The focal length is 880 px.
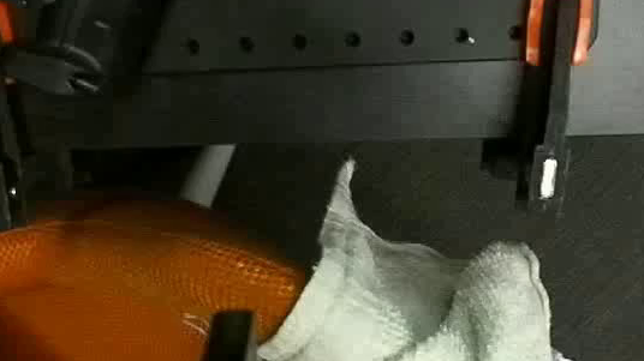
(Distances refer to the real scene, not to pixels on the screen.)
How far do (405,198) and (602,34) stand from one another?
82.6 cm

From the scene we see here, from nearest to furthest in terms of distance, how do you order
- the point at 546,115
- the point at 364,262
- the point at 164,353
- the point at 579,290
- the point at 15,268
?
the point at 546,115 < the point at 364,262 < the point at 15,268 < the point at 164,353 < the point at 579,290

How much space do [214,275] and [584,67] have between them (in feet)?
0.691

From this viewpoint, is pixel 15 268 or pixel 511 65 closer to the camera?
pixel 511 65

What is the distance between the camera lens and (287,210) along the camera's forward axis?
1260 millimetres

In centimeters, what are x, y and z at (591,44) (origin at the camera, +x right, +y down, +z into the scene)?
(12.9, -6.4, 42.2)

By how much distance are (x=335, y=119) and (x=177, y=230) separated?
0.390ft

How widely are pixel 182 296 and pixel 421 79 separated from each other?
170 millimetres

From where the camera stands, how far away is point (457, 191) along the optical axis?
123.4cm

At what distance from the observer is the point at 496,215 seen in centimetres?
123.8

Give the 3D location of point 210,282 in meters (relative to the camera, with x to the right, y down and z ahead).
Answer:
(-0.057, 0.053, 0.454)

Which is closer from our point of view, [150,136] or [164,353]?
[150,136]

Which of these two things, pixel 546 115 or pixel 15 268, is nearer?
pixel 546 115

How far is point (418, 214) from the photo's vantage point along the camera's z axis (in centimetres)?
124.7

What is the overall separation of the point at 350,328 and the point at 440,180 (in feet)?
2.672

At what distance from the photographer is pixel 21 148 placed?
1.456 feet

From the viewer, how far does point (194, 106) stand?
443mm

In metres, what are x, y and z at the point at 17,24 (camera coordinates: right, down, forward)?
(-0.141, -0.072, 0.422)

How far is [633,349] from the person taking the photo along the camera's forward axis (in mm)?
1251

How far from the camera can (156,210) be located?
0.537m

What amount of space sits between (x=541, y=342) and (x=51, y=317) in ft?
1.611

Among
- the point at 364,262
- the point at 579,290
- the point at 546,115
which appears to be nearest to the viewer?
the point at 546,115

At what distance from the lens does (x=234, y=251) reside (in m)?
0.457
